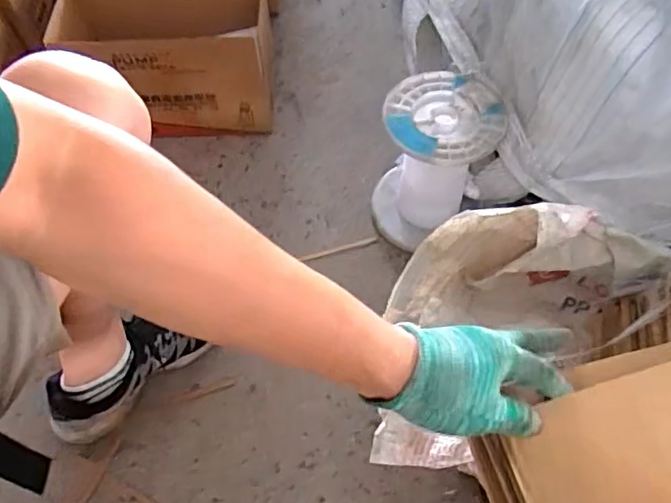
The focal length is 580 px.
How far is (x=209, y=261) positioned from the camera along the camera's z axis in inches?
13.43

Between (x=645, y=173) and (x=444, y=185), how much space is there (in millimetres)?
308

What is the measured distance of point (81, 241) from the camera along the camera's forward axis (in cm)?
32.3

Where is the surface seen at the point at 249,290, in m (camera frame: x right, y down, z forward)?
(-0.052, 0.023, 0.349)

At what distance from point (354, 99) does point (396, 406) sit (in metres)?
0.861

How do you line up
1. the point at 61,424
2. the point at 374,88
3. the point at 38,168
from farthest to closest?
1. the point at 374,88
2. the point at 61,424
3. the point at 38,168

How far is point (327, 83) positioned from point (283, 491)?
0.778 m

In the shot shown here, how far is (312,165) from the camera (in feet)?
3.446

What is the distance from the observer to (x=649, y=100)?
2.129 feet

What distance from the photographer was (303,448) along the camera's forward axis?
0.797 m

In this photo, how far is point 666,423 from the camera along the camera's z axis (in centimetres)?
44.5

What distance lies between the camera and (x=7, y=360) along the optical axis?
0.503 metres

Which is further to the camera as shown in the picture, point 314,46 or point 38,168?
point 314,46

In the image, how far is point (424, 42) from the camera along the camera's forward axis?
49.96 inches

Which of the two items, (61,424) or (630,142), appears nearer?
(630,142)

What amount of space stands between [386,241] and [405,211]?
0.193 feet

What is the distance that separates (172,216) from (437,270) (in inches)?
19.04

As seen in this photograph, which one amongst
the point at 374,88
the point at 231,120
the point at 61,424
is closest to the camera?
the point at 61,424

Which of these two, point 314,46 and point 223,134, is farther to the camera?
point 314,46

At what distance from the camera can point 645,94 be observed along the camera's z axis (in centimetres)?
64.9

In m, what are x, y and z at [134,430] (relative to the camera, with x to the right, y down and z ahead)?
(-0.284, 0.254, 0.821)

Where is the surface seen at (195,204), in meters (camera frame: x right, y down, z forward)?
(-0.083, -0.028, 0.345)

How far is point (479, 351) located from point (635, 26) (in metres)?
0.460
